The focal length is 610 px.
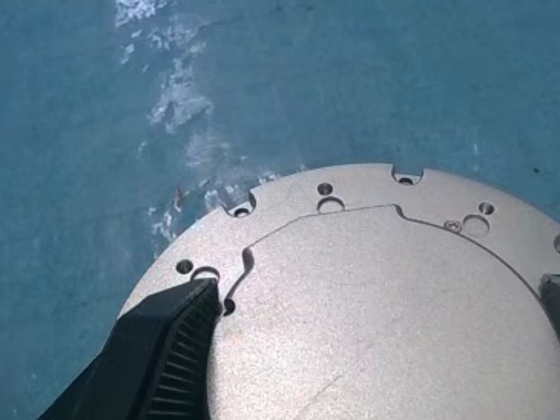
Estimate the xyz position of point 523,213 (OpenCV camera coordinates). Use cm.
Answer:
(4.6, 0.1, 11.4)

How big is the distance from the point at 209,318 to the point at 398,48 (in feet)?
0.428

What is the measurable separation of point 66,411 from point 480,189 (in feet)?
0.278

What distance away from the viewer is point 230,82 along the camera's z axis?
0.193 metres

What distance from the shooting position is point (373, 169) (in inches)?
4.84

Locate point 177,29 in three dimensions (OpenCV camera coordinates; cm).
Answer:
(-3.5, -6.1, 20.9)

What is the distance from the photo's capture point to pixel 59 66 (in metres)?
0.203

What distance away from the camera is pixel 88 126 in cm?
18.6

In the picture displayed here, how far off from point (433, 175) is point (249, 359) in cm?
5.4

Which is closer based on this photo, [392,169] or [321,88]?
[392,169]

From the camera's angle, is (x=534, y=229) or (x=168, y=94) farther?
(x=168, y=94)

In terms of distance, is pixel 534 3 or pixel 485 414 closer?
pixel 485 414

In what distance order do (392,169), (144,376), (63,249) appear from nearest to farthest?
(144,376)
(392,169)
(63,249)

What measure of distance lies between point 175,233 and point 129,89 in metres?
0.059

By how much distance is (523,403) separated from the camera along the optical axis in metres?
0.086

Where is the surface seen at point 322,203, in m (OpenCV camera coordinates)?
(0.008, -0.001, 0.120)

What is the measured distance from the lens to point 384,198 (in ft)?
0.388

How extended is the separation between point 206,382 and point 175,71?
12.9 cm

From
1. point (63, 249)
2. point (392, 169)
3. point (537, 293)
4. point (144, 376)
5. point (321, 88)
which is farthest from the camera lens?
point (321, 88)

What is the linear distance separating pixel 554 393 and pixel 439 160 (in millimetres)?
92

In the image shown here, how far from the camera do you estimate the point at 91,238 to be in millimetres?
162

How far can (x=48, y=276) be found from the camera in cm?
15.6

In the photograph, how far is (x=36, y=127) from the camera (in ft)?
0.614
